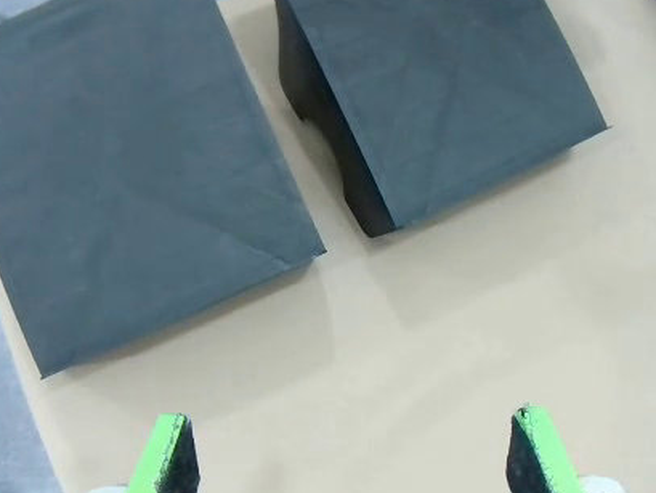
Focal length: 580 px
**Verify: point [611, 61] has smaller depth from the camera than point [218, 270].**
nope

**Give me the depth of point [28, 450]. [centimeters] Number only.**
116.1

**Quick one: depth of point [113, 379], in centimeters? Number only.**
41.3

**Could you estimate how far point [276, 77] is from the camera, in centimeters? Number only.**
49.9

